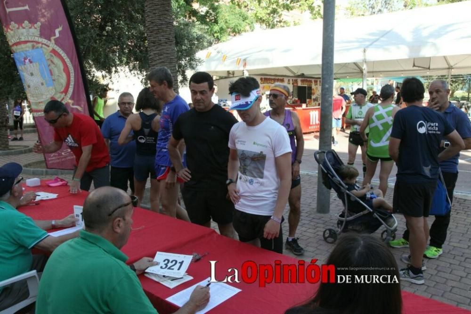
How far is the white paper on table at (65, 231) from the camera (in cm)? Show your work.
Edge pixels: (50, 235), (82, 227)
True size ≈ 26.9 cm
Apparent size = √((82 − 50)² + (235 − 227)²) = 33 px
Focal length ≈ 360 px
Depth = focal length × true size / apparent size = 360 × 26.9 / 33 = 293.5 cm
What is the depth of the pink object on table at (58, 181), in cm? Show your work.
Edge pixels: (45, 183), (66, 181)
True size ≈ 26.9 cm
Apparent size = √((66 − 45)² + (183 − 181)²) = 21 px
Depth = focal length × true size / apparent size = 360 × 26.9 / 21 = 461.1 cm
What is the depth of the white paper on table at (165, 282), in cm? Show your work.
Edge pixels: (144, 276), (192, 277)
True size ≈ 28.0 cm
Apparent size = √((192 − 144)² + (277 − 276)²) = 48 px
Depth = focal length × true size / apparent size = 360 × 28.0 / 48 = 210.0 cm
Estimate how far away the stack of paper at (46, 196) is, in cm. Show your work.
Edge pixels: (36, 196), (58, 195)
True size ≈ 24.9 cm
Apparent size = √((58 − 36)² + (196 − 195)²) = 22 px
Depth = focal length × true size / apparent size = 360 × 24.9 / 22 = 407.5 cm
